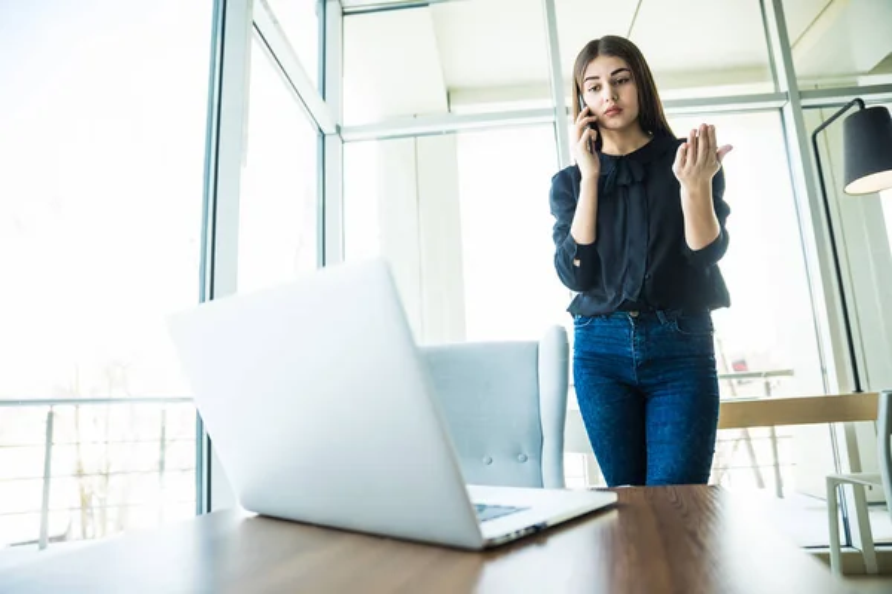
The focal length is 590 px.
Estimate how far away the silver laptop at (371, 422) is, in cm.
49.4
